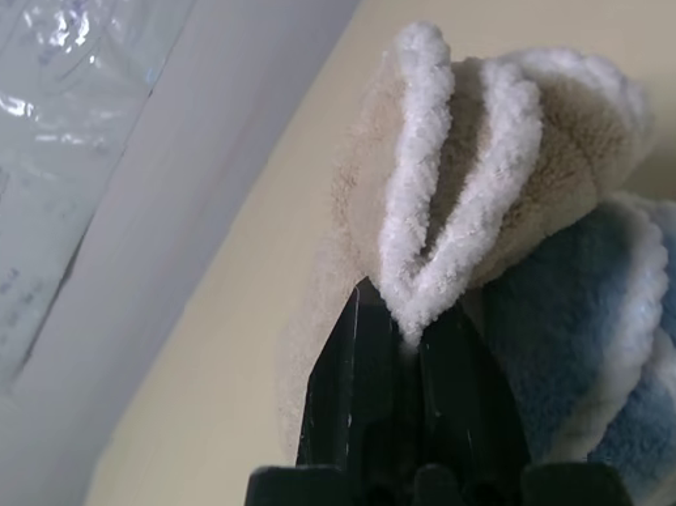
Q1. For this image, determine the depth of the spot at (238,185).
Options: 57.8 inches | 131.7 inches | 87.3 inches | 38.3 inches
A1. 38.3 inches

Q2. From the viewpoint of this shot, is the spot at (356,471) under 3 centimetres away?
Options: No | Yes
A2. No

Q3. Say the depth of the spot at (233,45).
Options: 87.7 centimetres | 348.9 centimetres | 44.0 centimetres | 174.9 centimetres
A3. 87.7 centimetres

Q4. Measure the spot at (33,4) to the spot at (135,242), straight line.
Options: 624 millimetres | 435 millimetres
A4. 435 millimetres

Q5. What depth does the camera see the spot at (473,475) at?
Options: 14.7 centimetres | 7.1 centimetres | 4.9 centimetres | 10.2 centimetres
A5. 7.1 centimetres

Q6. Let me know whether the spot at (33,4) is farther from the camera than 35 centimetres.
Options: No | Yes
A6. Yes

